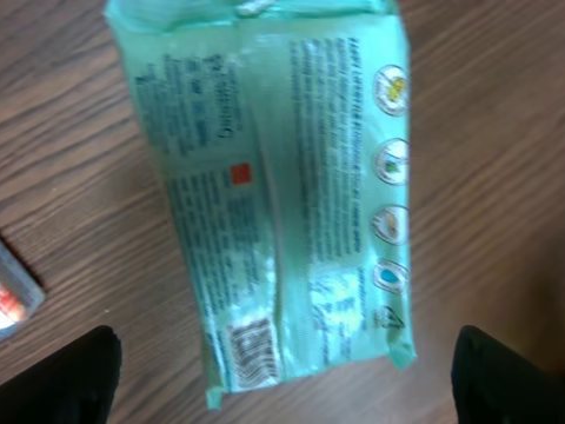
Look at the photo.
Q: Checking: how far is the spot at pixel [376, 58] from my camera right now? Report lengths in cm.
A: 10 cm.
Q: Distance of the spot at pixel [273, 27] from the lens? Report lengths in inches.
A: 4 in.
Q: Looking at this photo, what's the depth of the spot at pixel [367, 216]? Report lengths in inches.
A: 4 in.
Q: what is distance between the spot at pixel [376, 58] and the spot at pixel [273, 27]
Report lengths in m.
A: 0.03 m.
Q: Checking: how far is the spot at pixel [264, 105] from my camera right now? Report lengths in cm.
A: 10 cm.
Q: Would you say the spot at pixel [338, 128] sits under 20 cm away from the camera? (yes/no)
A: Yes.
